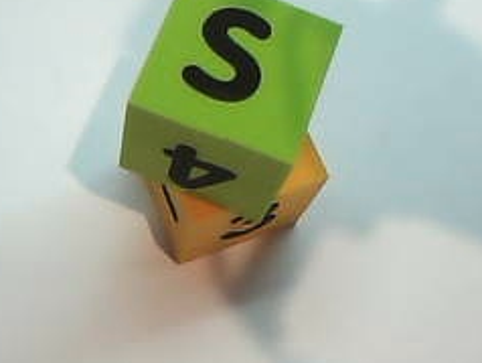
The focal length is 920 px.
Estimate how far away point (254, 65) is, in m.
0.271
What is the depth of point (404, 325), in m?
0.352
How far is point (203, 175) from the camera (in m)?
0.287
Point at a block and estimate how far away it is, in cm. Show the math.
Location: (229, 80)
Opposite edges: (146, 63), (307, 129)
Span in the image = √((307 - 146)² + (129 - 63)²) = 174 px
True span ≈ 5.1 cm
Distance = focal length · true span / span in the image = 920 · 5.1 / 174 = 27.0 cm
